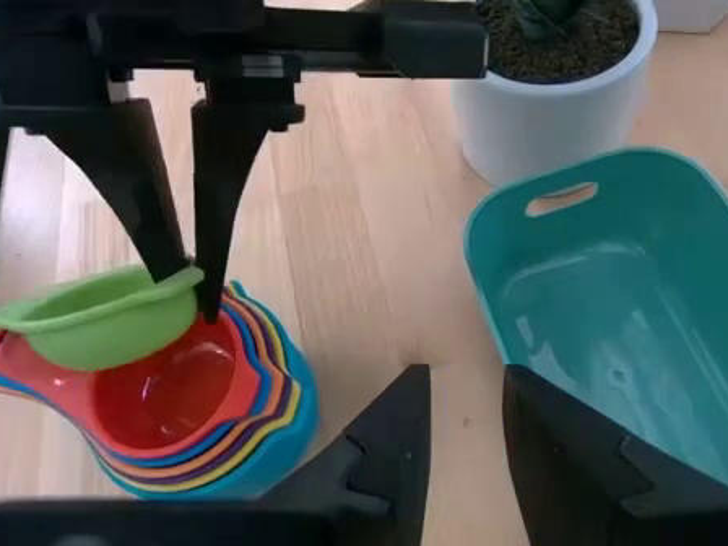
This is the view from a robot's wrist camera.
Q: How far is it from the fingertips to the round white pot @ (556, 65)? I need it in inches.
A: 7.0 inches
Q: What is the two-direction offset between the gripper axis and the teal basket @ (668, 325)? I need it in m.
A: right by 0.103 meters, then down by 0.045 meters
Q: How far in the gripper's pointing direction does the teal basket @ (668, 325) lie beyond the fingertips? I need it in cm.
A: 12.5 centimeters
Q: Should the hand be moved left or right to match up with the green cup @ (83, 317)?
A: left
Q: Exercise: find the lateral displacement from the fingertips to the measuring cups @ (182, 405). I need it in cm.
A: left by 10.4 centimeters
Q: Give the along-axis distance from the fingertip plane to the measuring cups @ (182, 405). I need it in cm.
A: 8.3 centimeters
